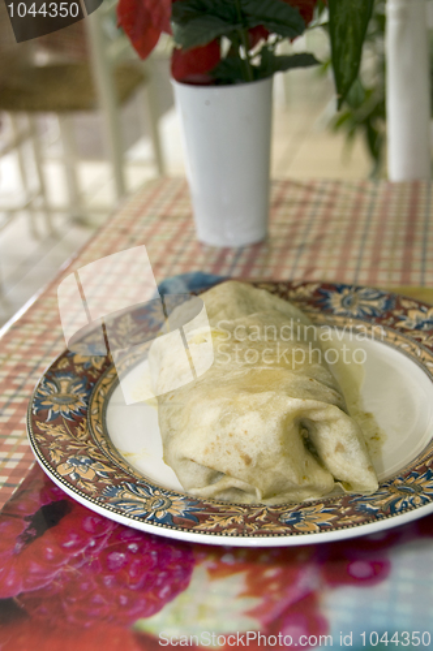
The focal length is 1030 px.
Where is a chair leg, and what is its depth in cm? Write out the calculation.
Location: (107, 100)
Opposite edges: (91, 13), (123, 195)
Apparent size = √((123 - 91)² + (195 - 13)²) = 185 px
Real size ≈ 33.4 cm
Distance = focal length · real size / apparent size = 1030 · 33.4 / 185 = 186.0 cm
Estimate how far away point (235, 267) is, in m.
0.98
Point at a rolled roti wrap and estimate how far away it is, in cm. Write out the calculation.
Location: (258, 406)
Opposite edges: (185, 307), (316, 495)
Apparent size = √((316 - 185)² + (495 - 307)²) = 229 px
Real size ≈ 14.8 cm
Distance = focal length · real size / apparent size = 1030 · 14.8 / 229 = 66.6 cm
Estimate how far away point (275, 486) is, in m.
0.66
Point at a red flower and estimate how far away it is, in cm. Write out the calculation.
Location: (194, 63)
Opposite edges: (171, 73), (219, 51)
Apparent size = √((219 - 171)² + (73 - 51)²) = 53 px
Real size ≈ 4.8 cm
Distance = focal length · real size / apparent size = 1030 · 4.8 / 53 = 93.3 cm
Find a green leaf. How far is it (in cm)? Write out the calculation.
Location: (262, 69)
Opposite edges: (211, 74), (314, 57)
Apparent size = √((314 - 211)² + (74 - 57)²) = 104 px
Real size ≈ 9.4 cm
Distance = focal length · real size / apparent size = 1030 · 9.4 / 104 = 93.1 cm
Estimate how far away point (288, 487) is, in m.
0.66
